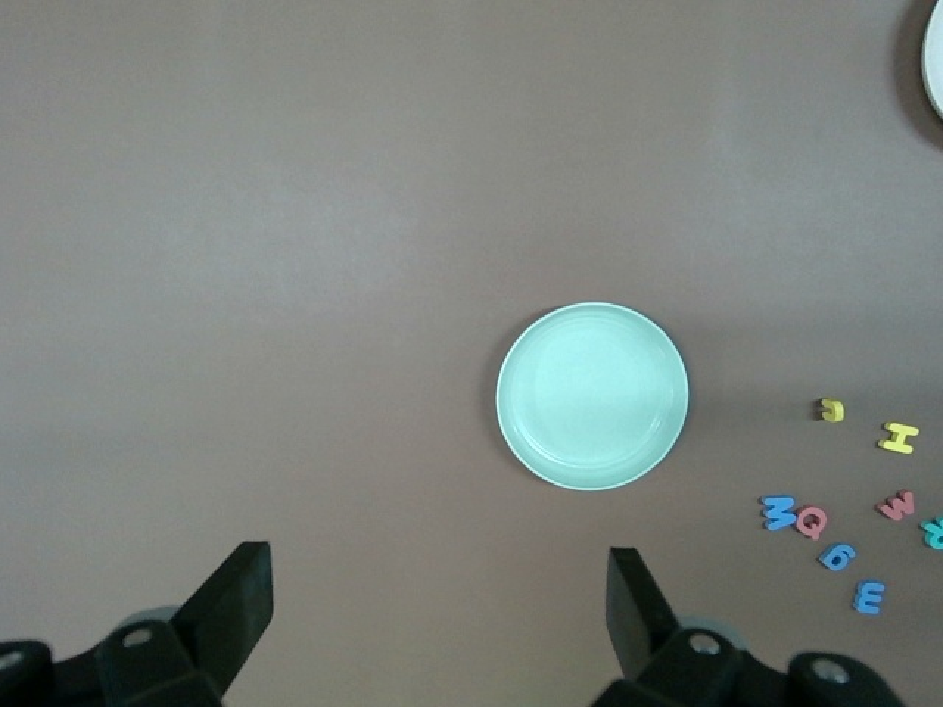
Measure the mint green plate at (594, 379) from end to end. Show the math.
Real size ~ 19.7 cm
Edge pixels: (497, 396), (687, 396)
Apparent size = 687 - 497 = 190 px
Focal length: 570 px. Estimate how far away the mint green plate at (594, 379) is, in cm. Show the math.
Depth = focal length * real size / apparent size = 570 * 19.7 / 190 = 59.1 cm
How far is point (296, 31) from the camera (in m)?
0.573
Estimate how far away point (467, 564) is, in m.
0.650
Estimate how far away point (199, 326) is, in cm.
61.7
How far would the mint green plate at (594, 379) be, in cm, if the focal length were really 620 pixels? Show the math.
Depth = focal length * real size / apparent size = 620 * 19.7 / 190 = 64.3 cm
